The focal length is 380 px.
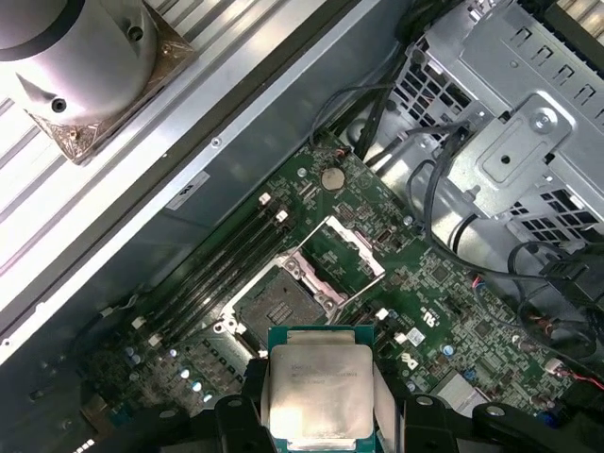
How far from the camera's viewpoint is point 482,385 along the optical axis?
31.3cm

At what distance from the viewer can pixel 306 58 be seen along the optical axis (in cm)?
18.2

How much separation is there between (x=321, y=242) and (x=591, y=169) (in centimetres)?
19.7

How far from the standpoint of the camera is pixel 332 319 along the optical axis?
0.312m

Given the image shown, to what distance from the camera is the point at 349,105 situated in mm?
341

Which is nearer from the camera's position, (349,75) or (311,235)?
(349,75)

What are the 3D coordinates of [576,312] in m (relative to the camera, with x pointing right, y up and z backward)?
(0.229, -0.068, -0.307)

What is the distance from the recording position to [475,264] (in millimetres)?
313

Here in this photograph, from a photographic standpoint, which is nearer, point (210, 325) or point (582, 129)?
point (582, 129)

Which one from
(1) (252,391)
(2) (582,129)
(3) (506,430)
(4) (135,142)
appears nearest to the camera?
(3) (506,430)

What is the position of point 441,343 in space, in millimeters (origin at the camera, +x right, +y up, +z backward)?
(120, -95, -316)

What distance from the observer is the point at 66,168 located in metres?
0.362

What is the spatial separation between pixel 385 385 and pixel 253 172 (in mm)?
197

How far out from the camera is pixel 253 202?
1.068 ft

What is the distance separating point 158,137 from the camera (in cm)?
36.0

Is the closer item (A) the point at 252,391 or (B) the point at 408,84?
(A) the point at 252,391

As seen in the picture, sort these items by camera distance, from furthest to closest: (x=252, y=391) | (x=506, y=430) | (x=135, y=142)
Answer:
(x=135, y=142), (x=252, y=391), (x=506, y=430)

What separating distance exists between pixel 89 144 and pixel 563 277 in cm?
40.6

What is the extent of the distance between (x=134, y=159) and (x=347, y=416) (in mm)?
309

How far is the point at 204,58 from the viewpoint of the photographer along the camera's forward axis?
0.364m

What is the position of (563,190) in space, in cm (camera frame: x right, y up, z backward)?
(17.8, 2.7, -25.0)

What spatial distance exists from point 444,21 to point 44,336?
331 millimetres

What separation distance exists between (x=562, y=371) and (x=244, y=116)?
327mm
